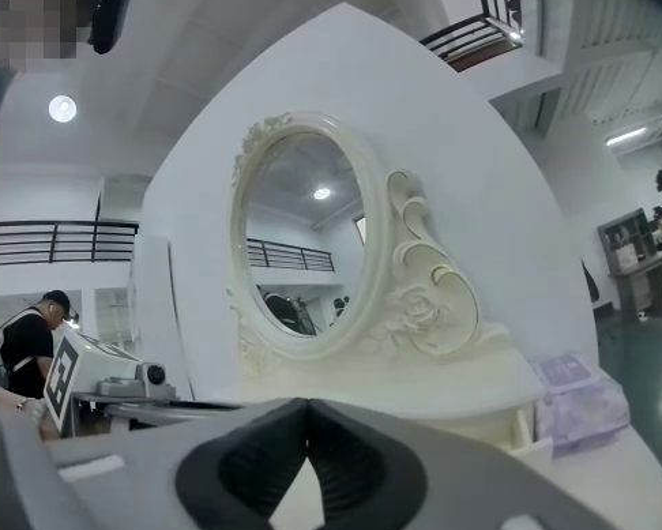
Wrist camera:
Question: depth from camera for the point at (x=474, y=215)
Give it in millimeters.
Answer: About 302 mm from the camera.

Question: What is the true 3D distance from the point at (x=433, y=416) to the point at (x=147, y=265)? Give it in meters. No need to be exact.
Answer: Close to 1.65 m.

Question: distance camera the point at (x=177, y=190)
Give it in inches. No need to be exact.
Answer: Roughly 49 in from the viewpoint.

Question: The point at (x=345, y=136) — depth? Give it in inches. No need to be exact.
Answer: Close to 16 in.

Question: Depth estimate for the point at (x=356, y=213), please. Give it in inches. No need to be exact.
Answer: Estimated at 17 in.

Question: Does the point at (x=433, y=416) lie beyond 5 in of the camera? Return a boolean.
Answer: True

